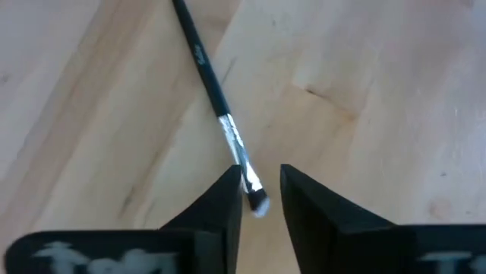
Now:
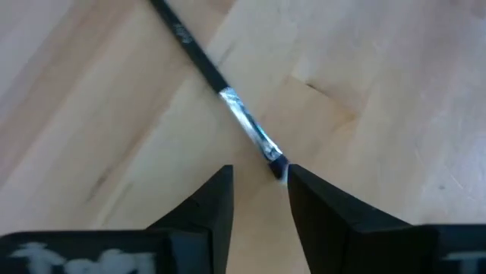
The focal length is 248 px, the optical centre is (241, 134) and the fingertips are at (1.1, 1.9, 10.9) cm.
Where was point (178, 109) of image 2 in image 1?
[190, 127]
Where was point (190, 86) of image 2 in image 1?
[199, 103]
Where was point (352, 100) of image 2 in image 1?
[351, 101]
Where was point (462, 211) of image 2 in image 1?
[465, 196]
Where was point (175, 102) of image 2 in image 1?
[186, 119]
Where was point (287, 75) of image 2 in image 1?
[286, 83]
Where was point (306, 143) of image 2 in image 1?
[309, 148]
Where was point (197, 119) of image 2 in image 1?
[207, 135]
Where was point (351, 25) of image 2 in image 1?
[345, 29]
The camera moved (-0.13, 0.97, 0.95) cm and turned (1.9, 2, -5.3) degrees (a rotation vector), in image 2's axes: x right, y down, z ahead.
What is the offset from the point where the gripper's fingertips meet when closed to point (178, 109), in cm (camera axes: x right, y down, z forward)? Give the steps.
Match in image 1: (190, 127)
Lens distortion: small
Without the rotation = (190, 127) rotated by (-1.9, -2, 5.3) degrees = (181, 130)
Disparity in y = 130 - 109 = 21 px
Pixels from centre = 130 - 134 = -4 px
Depth = (focal length · move down - pixels from centre · move ahead) / disparity = (248 · 0.97 - (-4) · 0.95) / 21 = (240.56 - (-3.8)) / 21 = 244.36 / 21 = 11.6 cm
Right of the camera = (x - centre x) · depth / focal length = (178 - 241) · 11.6 / 248 = -2.9 cm
Down from the camera = (y - centre y) · depth / focal length = (109 - 134) · 11.6 / 248 = -1.2 cm
Offset = (right, down, depth) - fingertips = (-2.9, -1.2, 11.6) - (1.1, 1.9, 10.9) = (-4.0, -3.1, 0.7) cm
Would the fingertips close on that exact spot? no
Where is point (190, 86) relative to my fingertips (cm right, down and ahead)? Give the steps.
Match in image 1: (199, 103)
Lens distortion: small
Without the rotation = (199, 103) rotated by (-1.9, -2, 5.3) degrees = (193, 107)
Disparity in y = 107 - 86 = 21 px
Pixels from centre = 107 - 134 = -27 px
Depth = (focal length · move down - pixels from centre · move ahead) / disparity = (248 · 0.97 - (-27) · 0.95) / 21 = (240.56 - (-25.65)) / 21 = 266.21 / 21 = 12.7 cm
Right of the camera = (x - centre x) · depth / focal length = (190 - 241) · 12.7 / 248 = -2.6 cm
Down from the camera = (y - centre y) · depth / focal length = (86 - 134) · 12.7 / 248 = -2.5 cm
Offset = (right, down, depth) - fingertips = (-2.6, -2.5, 12.7) - (1.1, 1.9, 10.9) = (-3.7, -4.4, 1.8) cm
Would the fingertips close on that exact spot? no
